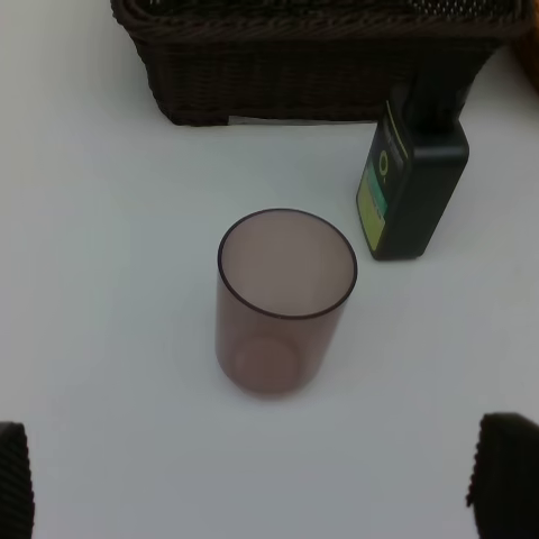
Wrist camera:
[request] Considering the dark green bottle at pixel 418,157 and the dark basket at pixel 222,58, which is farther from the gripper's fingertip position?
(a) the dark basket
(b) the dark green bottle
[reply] a
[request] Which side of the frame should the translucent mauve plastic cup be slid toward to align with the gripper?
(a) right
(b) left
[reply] b
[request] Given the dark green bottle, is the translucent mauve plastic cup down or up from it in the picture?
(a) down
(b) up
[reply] a
